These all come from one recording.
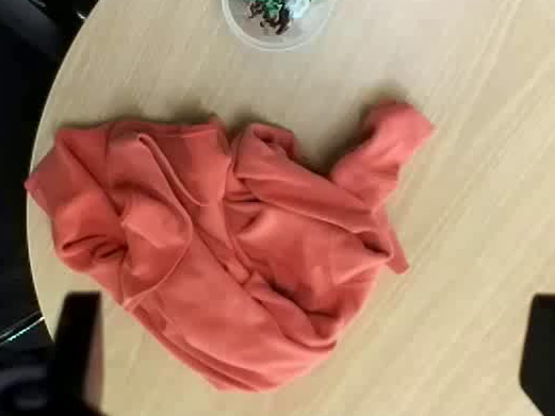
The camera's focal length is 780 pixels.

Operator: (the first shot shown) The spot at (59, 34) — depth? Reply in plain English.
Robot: The depth at the spot at (59, 34) is 875 mm.
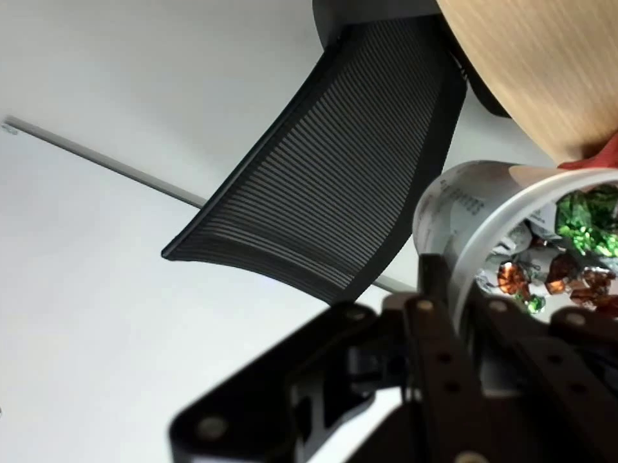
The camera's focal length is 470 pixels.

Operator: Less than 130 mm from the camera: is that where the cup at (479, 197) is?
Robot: No
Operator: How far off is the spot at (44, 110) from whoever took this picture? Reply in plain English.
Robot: Measured from the camera, the spot at (44, 110) is 1088 mm away.
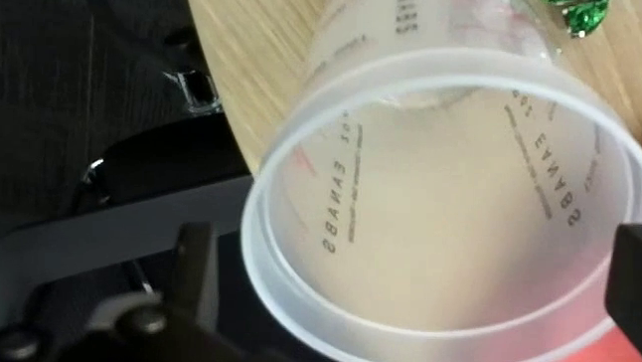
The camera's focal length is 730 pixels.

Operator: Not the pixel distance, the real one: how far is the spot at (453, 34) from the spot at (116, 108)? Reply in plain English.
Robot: Measured point to point, the spot at (453, 34) and the spot at (116, 108) are 1073 mm apart.
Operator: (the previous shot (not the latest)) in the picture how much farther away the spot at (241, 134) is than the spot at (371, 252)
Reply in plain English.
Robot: Along the optical axis, the spot at (241, 134) is offset behind the spot at (371, 252) by 256 mm.
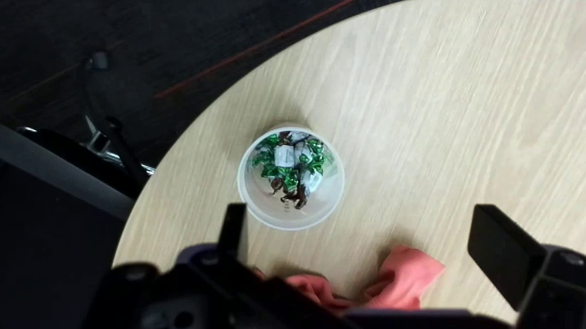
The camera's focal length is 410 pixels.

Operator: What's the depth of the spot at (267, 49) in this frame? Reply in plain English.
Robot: The distance between the camera and the spot at (267, 49) comes out to 1142 mm.
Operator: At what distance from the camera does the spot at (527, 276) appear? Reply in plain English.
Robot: The distance from the camera to the spot at (527, 276) is 126 mm.
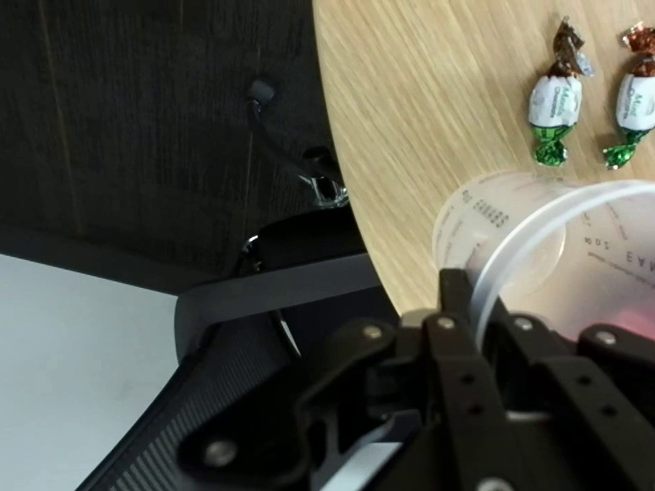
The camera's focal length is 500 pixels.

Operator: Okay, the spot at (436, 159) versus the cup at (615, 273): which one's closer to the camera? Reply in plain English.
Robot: Of the two, the spot at (436, 159) and the cup at (615, 273), the one nearest the camera is the cup at (615, 273).
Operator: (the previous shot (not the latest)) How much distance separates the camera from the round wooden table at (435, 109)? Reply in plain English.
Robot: The z-distance from the camera to the round wooden table at (435, 109) is 470 mm.
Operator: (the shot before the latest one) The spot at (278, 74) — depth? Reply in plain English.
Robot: The spot at (278, 74) is at a depth of 454 mm.
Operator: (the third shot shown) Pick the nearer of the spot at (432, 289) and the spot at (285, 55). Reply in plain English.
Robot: Comparing the spot at (432, 289) with the spot at (285, 55), the nearer to the camera is the spot at (432, 289).
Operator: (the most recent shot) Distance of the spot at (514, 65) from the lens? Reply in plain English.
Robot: The camera sees the spot at (514, 65) at a depth of 215 mm.
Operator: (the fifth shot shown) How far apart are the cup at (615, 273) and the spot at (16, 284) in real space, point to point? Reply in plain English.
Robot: From the cup at (615, 273) to the spot at (16, 284) it is 1372 mm.
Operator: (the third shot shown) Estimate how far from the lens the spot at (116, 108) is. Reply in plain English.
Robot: The depth at the spot at (116, 108) is 1169 mm.
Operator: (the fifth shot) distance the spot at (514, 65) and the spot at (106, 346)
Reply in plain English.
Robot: The segment joining the spot at (514, 65) and the spot at (106, 346) has a length of 1144 mm.
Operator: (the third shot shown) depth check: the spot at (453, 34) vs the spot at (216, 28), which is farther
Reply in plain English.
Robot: In terms of distance to the camera, between the spot at (453, 34) and the spot at (216, 28) the larger belongs to the spot at (216, 28).
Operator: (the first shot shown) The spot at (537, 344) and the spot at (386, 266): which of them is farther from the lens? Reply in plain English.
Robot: Given the spot at (537, 344) and the spot at (386, 266), the farther one from the lens is the spot at (386, 266).
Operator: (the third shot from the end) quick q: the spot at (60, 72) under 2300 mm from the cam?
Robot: Yes
